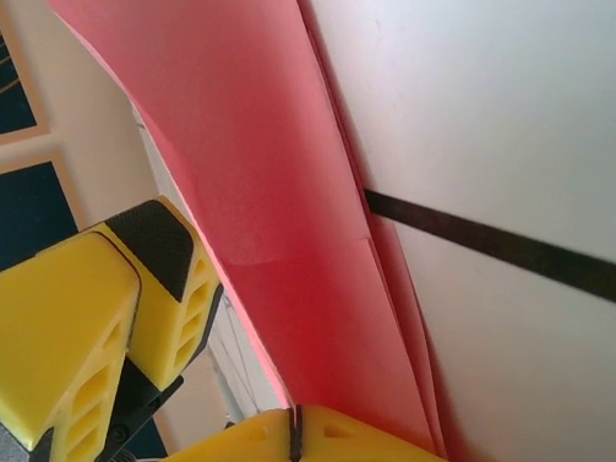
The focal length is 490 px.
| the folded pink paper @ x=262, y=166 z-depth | 0.082 m |
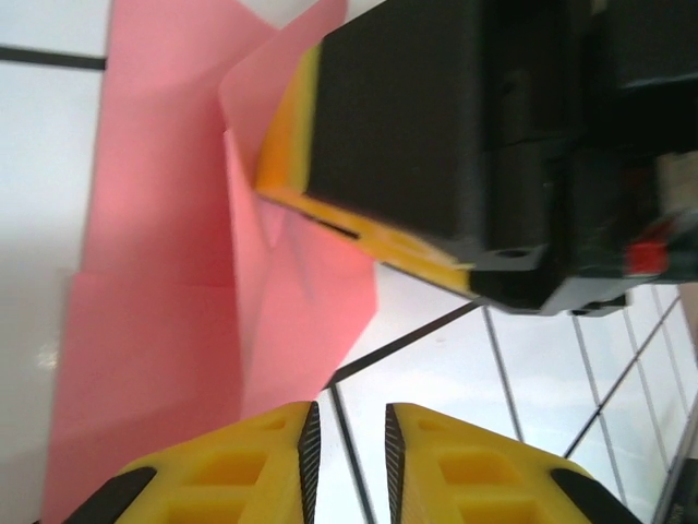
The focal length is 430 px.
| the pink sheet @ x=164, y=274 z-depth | 0.110 m |
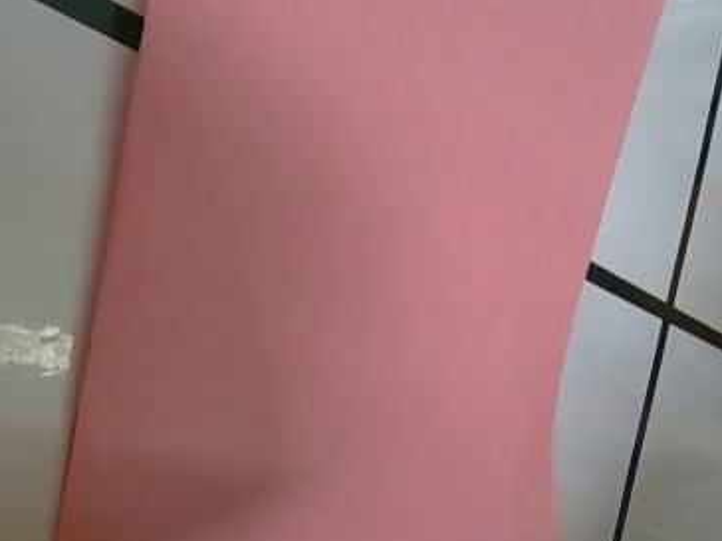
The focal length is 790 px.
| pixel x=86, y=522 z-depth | 0.087 m |
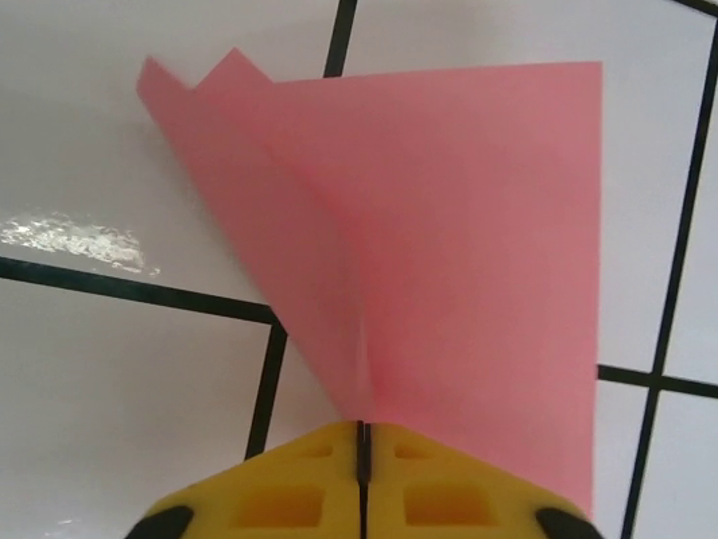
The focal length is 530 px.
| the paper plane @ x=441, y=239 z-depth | 0.122 m |
